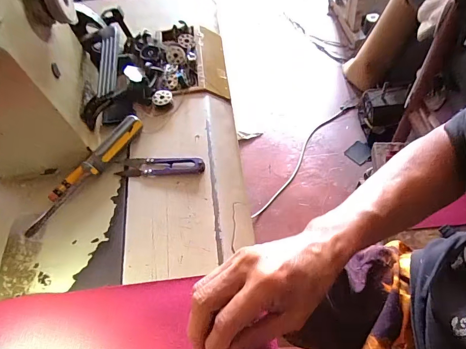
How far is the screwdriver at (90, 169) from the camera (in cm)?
36.1
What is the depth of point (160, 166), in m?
0.370
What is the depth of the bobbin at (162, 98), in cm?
41.8
